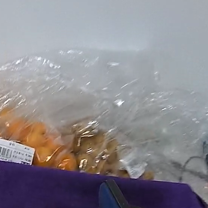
The z-distance from the camera to point (147,79) is 37.8 centimeters.
In camera coordinates, point (22,147) has a depth of 27.1 centimeters.
The estimated depth of point (101,63) from the camera is 34.5 centimeters.
The camera depth at point (142,44) is 37.4 centimeters.
